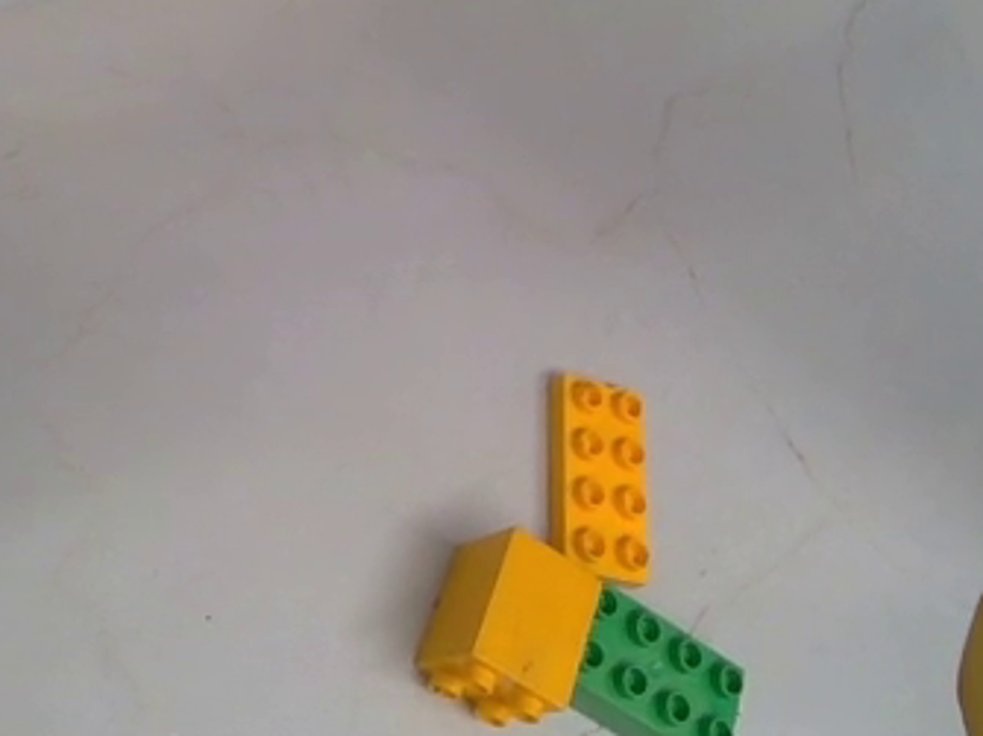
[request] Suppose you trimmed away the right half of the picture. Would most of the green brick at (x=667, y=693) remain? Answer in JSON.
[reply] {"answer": "no"}
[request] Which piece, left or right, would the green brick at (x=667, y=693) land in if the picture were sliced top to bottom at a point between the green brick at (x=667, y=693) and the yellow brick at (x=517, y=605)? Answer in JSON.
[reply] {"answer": "right"}
